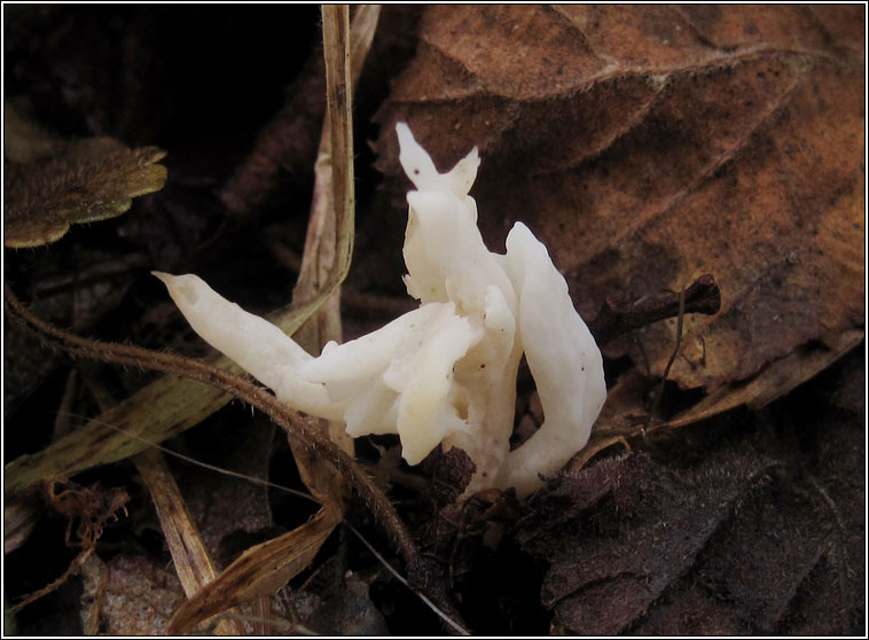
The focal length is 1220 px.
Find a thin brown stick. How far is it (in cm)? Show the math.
Position in the image: (668, 361)
Opposite edges: (644, 436), (683, 287)
Apparent span = √((683 - 644)² + (436 - 287)²) = 154 px
Physical span ≈ 1.3 cm
Depth = focal length × physical span / apparent span = 1220 × 1.3 / 154 = 10.3 cm
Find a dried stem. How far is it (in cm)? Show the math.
Position in the image: (655, 310)
Opposite edges: (588, 327), (720, 291)
Apparent span = √((720 - 588)² + (327 - 291)²) = 137 px
Physical span ≈ 1.1 cm
Depth = focal length × physical span / apparent span = 1220 × 1.1 / 137 = 9.8 cm
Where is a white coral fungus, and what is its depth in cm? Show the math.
Position in the image: (438, 343)
Opposite edges: (173, 298), (600, 367)
Apparent span = √((600 - 173)² + (367 - 298)²) = 433 px
Physical span ≈ 3.2 cm
Depth = focal length × physical span / apparent span = 1220 × 3.2 / 433 = 9.0 cm
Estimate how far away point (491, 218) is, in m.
0.115
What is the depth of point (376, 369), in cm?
9.0
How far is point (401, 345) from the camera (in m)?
0.090
